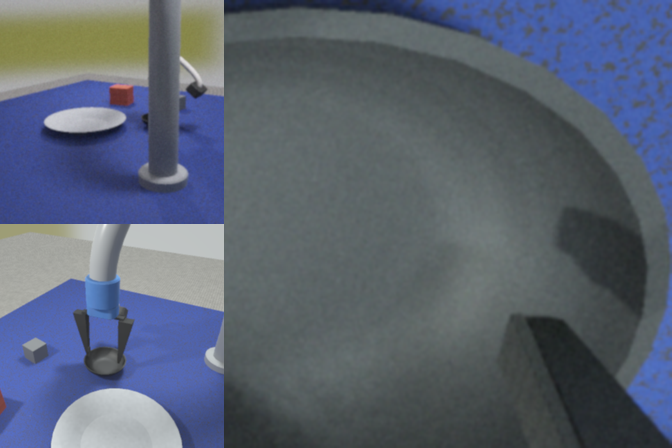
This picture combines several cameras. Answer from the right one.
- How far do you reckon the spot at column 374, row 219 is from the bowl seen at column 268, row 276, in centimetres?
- 2 centimetres.
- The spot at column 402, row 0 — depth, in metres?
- 0.11 metres.
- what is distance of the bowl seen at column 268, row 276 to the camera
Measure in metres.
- 0.13 metres.
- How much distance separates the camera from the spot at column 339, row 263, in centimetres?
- 13 centimetres.
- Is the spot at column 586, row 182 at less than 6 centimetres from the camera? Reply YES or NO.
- NO.
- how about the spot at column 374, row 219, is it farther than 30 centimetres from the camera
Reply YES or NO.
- NO.
